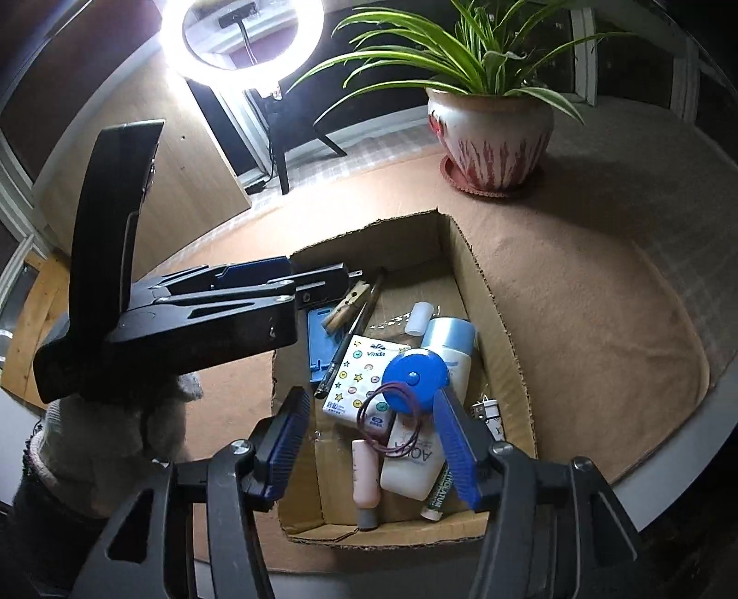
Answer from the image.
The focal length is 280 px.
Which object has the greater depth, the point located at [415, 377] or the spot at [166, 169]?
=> the spot at [166, 169]
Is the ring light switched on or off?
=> The ring light is switched on.
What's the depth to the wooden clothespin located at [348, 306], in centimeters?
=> about 27cm
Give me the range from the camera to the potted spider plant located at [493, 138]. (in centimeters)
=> about 24cm
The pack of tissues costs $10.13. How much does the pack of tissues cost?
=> The pack of tissues costs $10.13.
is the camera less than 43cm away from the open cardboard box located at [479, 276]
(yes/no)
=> yes
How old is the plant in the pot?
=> I can't tell the plant's age from a photo.
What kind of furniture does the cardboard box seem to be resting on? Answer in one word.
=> Table
